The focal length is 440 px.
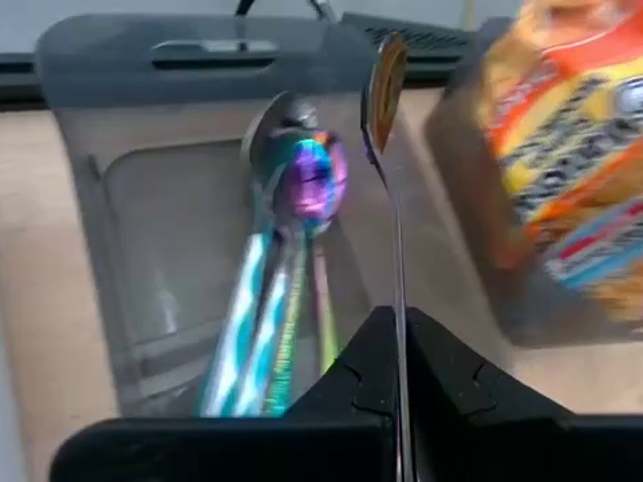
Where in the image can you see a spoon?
[387,107]

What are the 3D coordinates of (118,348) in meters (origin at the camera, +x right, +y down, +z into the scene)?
(-0.092, 0.049, 0.202)

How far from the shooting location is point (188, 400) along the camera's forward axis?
0.20 metres

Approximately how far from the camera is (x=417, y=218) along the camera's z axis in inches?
10.96

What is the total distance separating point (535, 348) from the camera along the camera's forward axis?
0.866 feet

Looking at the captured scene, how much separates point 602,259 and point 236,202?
7.56 inches

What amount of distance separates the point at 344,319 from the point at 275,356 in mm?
53

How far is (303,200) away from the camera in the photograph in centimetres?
23.0

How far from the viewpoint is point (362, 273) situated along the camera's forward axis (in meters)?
0.25

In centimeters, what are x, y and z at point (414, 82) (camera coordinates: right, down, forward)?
(6.9, -11.6, 31.5)

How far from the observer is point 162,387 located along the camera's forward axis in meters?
0.20

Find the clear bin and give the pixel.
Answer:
[162,201]

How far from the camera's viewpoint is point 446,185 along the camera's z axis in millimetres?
291

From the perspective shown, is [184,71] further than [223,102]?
No

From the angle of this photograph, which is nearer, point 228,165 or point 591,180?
point 591,180

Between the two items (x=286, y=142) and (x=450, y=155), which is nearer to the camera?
(x=286, y=142)

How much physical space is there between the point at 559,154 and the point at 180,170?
0.20 meters

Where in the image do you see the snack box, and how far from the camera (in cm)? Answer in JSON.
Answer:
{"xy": [603, 161], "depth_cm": 19.4}

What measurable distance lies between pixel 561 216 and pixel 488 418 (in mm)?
196

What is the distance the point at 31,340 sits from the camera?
7.67 inches
